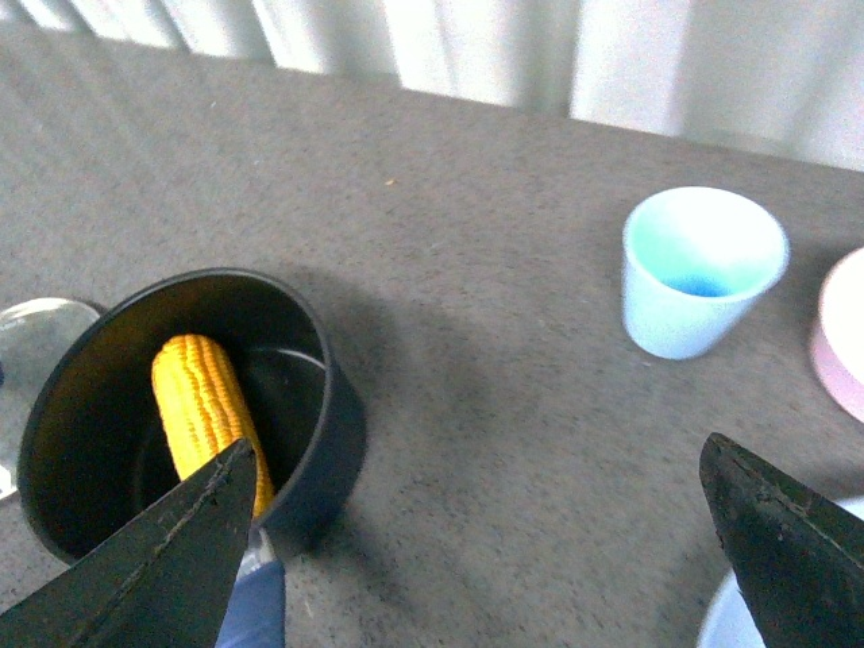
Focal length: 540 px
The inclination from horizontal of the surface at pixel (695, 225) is 69 deg.
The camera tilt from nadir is 34 deg.
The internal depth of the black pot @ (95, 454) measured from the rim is 82 mm.
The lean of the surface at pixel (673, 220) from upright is 21 deg.
